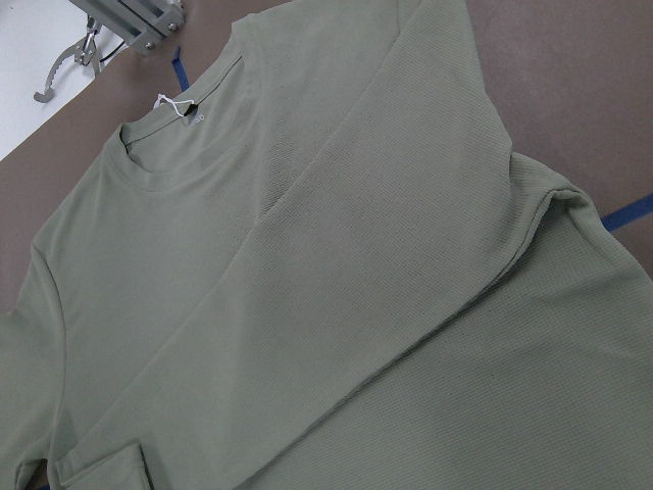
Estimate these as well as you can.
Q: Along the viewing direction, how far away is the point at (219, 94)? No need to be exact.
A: 18 inches.
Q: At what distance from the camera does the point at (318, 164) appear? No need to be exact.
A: 15 inches.
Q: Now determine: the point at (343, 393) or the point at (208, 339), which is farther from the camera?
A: The point at (208, 339).
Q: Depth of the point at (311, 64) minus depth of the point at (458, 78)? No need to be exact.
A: 3 inches.
